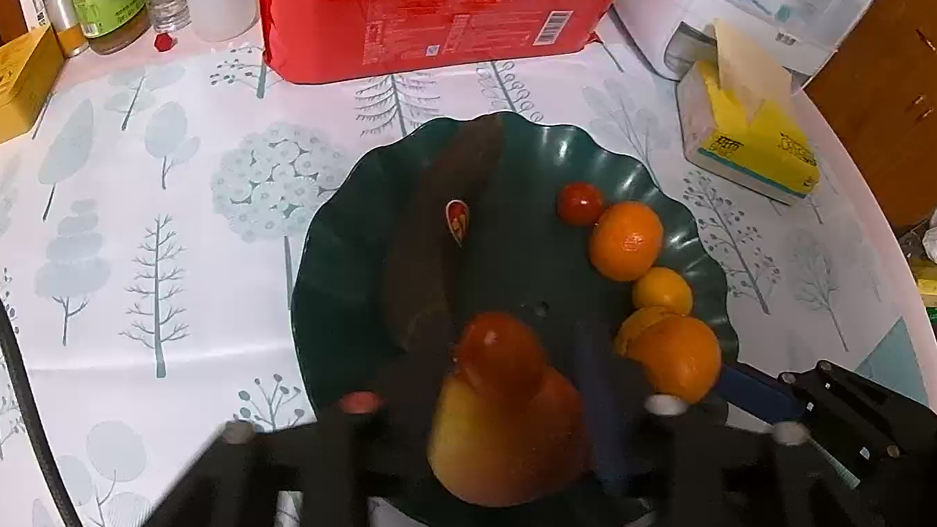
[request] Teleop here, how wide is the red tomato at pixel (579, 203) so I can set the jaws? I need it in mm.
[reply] I'd say 28mm.
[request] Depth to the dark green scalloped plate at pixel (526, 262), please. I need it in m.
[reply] 0.235m, roughly.
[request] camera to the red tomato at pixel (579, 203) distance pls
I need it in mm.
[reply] It's about 242mm away.
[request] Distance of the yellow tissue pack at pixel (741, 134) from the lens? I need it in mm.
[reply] Maybe 298mm.
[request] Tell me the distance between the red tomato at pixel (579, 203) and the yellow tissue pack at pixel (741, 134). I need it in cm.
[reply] It's about 16.6cm.
